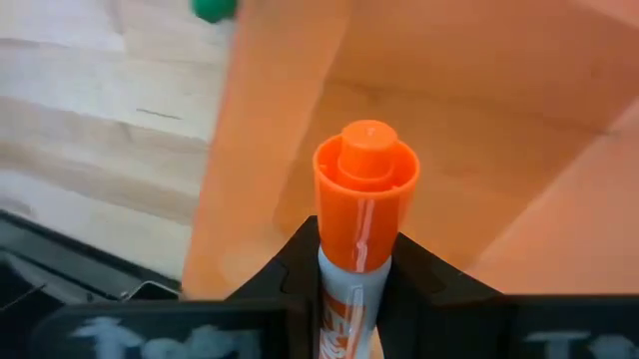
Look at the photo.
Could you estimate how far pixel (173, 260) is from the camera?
about 0.271m
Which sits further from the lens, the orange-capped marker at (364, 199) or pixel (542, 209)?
pixel (542, 209)
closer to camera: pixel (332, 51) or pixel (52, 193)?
pixel (332, 51)
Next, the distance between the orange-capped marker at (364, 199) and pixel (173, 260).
about 0.256m
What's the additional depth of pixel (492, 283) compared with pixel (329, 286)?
about 0.086m
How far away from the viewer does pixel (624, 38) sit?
about 0.106m
